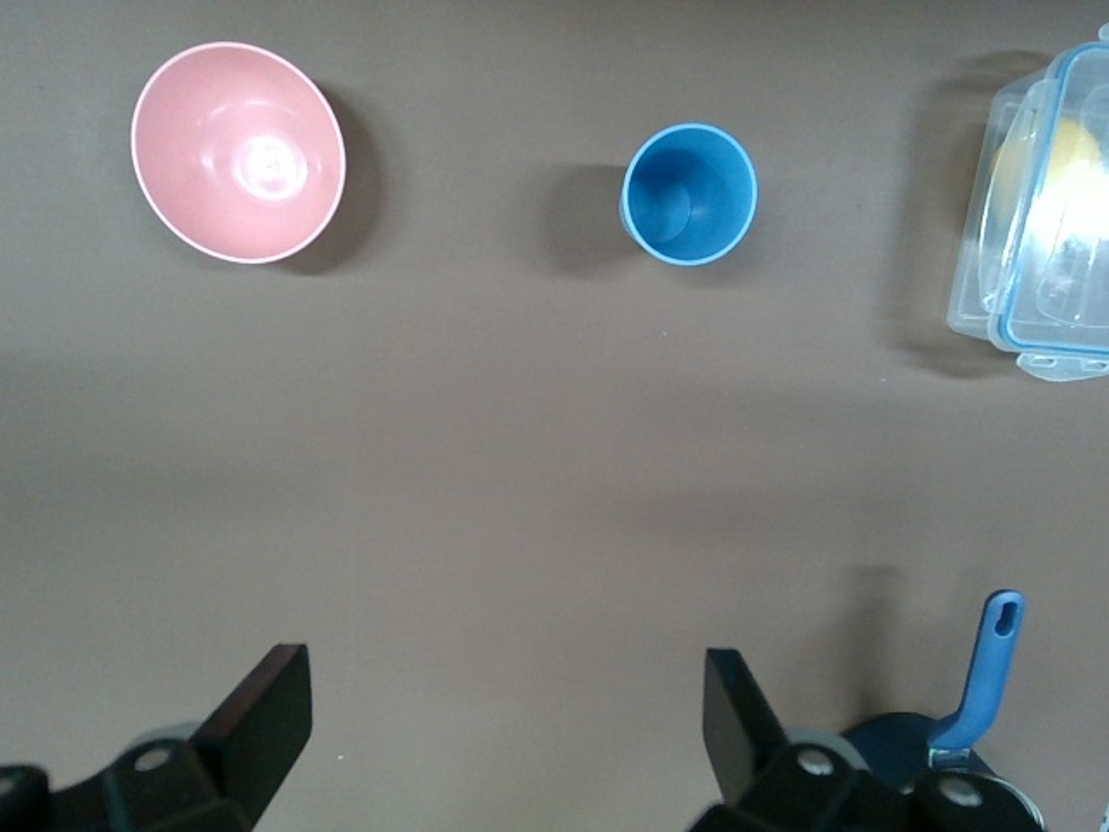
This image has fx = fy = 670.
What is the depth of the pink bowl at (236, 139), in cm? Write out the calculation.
Actual size ≈ 13.5 cm
Edge pixels: (166, 224), (310, 80)
Size in the image = √((310 − 166)² + (224 − 80)²) = 204 px
Distance = focal length × actual size / size in the image = 670 × 13.5 / 204 = 44.3 cm
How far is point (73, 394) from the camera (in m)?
0.514
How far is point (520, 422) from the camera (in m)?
0.541
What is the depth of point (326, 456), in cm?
53.8
